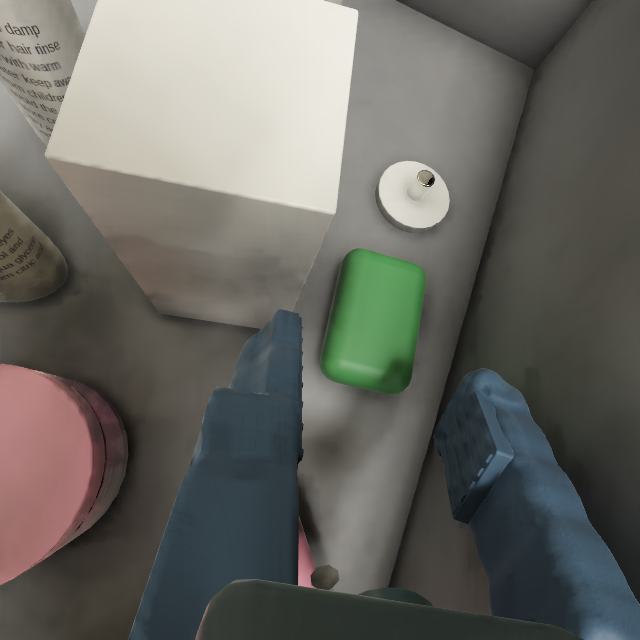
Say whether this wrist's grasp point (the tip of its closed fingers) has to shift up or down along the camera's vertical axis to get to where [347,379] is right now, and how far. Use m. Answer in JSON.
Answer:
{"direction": "down", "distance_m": 0.020}

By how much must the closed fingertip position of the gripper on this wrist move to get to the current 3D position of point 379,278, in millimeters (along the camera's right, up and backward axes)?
(44, 35, -79)

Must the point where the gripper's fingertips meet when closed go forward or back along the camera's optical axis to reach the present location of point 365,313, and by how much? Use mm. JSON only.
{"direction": "forward", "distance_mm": 72}

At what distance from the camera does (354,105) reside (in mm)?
288

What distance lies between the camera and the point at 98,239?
232mm

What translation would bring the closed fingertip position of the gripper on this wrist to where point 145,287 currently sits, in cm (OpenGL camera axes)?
(-6.8, 2.7, -3.3)

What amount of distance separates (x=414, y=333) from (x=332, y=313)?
47 mm

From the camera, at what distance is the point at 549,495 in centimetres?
9.7

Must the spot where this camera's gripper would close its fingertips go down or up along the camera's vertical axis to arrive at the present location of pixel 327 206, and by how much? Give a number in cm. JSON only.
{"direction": "up", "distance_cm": 4.1}

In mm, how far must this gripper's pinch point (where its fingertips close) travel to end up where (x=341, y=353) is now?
68

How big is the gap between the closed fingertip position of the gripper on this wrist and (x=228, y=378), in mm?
88

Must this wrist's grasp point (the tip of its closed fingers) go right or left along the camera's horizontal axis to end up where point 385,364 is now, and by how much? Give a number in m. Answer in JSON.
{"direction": "right", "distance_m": 0.045}

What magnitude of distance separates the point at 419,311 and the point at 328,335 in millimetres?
54

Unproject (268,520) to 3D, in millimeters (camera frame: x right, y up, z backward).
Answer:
(-8, -32, -64)

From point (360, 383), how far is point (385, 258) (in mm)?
73

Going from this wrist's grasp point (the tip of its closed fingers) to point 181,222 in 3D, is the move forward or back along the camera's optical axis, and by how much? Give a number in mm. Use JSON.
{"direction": "back", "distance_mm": 31}

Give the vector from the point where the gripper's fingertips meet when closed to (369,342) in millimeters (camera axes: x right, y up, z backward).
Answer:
(37, 0, -69)

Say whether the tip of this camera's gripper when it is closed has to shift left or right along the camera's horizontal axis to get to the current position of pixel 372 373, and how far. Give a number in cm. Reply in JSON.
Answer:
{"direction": "right", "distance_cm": 3.8}

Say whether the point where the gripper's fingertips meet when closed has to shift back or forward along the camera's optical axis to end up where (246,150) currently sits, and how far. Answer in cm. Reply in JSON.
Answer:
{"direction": "back", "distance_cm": 4.6}

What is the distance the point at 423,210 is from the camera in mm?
267
